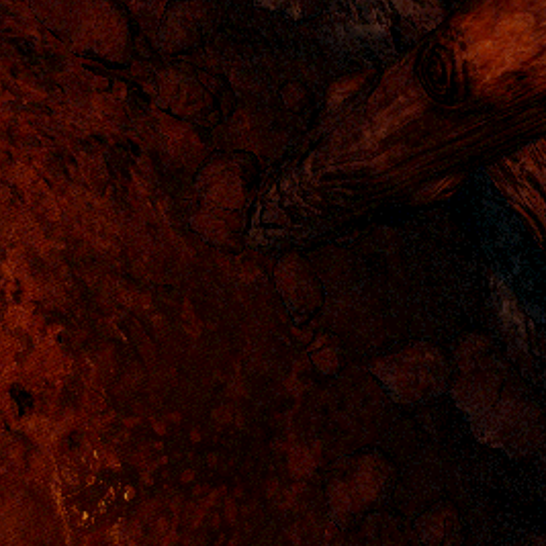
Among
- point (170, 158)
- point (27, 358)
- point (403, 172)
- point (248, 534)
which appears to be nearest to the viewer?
point (403, 172)

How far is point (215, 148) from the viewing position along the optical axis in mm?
2313

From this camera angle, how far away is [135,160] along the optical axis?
2204 mm

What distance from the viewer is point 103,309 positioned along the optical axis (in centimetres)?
201

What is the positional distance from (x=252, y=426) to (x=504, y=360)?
3.46 feet

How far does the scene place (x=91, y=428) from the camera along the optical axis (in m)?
1.89

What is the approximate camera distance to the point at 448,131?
1.45 m

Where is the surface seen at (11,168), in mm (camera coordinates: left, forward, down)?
(790, 1962, -325)

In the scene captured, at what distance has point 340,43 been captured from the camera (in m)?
2.62

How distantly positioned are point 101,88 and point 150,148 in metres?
0.26

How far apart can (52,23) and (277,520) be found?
1.80m

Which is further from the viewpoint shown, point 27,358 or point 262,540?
point 262,540

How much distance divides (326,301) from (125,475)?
95 centimetres

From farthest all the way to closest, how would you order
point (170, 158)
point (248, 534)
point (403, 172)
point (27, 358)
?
1. point (170, 158)
2. point (248, 534)
3. point (27, 358)
4. point (403, 172)

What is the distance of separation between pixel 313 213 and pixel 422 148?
21.6 inches

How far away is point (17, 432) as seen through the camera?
1.78 m

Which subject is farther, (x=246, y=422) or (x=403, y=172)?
(x=246, y=422)

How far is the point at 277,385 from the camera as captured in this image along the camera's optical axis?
7.37 ft

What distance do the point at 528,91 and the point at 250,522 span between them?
1515 millimetres

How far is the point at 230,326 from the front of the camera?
221 cm

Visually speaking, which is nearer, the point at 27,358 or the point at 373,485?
the point at 27,358

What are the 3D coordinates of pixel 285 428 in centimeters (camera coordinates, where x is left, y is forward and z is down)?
(-4, 223, 50)

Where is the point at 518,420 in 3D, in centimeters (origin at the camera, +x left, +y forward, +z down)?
(-92, 252, 54)
